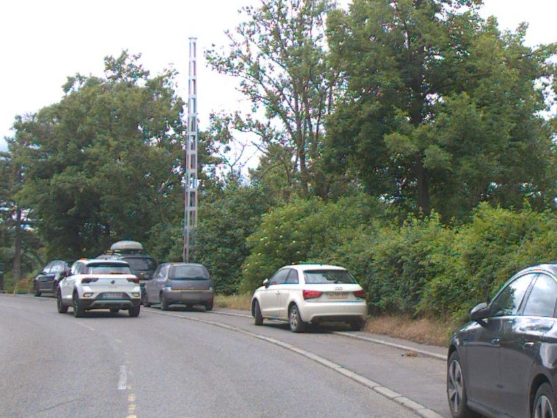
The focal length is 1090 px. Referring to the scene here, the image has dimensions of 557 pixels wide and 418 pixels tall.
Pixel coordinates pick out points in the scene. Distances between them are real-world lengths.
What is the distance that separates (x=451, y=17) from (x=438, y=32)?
974 mm

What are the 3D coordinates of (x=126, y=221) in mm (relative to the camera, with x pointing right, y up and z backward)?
(-5863, -482, -43026)

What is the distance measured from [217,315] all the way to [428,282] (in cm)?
1107

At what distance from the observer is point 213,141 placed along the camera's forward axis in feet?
154

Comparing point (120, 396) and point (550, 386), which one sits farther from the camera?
point (120, 396)

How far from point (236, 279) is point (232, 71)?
14501 millimetres

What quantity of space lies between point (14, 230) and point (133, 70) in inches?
848

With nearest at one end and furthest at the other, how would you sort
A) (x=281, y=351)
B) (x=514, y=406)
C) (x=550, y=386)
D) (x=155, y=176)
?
(x=550, y=386) < (x=514, y=406) < (x=281, y=351) < (x=155, y=176)

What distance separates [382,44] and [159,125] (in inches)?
538

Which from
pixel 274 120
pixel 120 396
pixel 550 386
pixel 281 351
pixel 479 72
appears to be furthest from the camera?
pixel 274 120

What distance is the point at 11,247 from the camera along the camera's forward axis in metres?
71.9

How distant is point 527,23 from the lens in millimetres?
29880

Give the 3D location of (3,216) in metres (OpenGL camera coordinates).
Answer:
(-17.35, -0.52, -70.74)

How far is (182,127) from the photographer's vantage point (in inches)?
1838

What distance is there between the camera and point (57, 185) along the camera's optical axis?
4437cm

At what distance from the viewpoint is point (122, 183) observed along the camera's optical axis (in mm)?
42136

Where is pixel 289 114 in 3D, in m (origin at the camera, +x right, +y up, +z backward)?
(0.51, 3.84, -46.86)

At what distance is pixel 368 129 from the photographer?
2834 cm

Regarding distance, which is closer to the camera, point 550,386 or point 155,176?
point 550,386

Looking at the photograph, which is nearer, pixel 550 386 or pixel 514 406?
pixel 550 386

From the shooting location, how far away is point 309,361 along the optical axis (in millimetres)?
17012

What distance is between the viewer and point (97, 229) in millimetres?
48797

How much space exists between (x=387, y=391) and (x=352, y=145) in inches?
686
